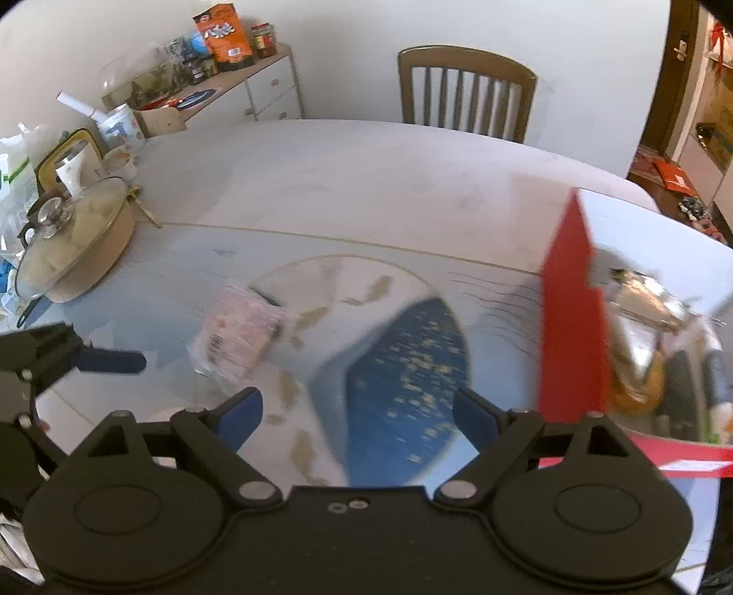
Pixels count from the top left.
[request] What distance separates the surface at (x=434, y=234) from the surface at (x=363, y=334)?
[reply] 5.6 inches
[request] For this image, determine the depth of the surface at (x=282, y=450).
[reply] 9.6 inches
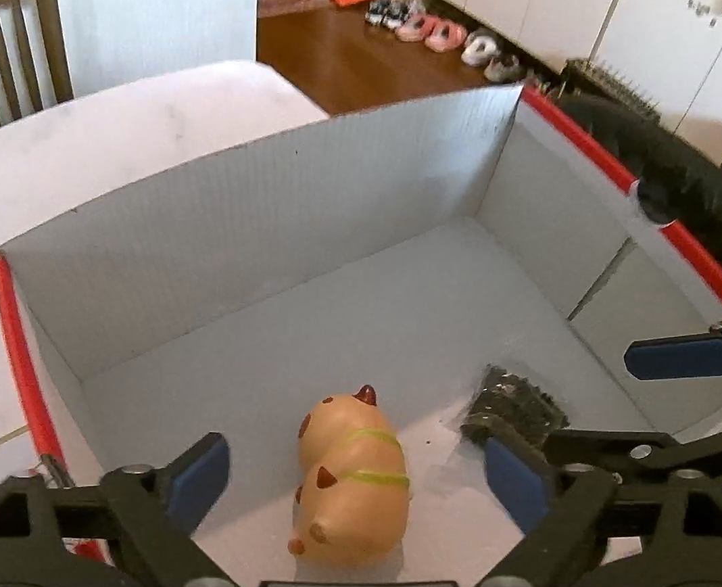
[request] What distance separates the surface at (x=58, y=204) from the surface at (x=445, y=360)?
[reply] 11.0 inches
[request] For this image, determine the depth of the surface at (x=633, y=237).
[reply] 9.5 inches
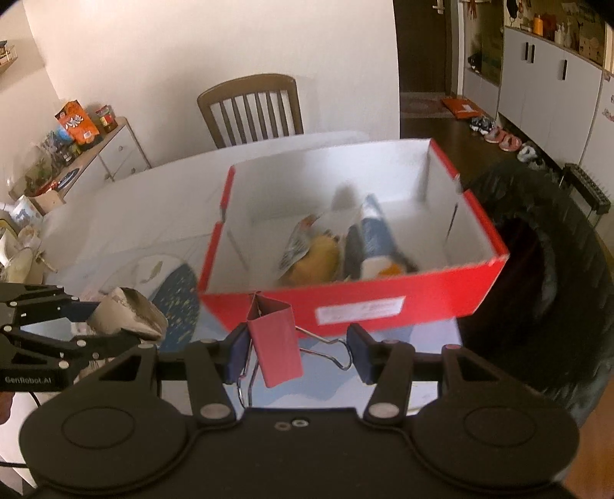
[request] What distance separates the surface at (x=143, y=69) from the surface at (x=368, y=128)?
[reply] 40.6 inches
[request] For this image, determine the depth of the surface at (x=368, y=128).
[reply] 46.1 inches
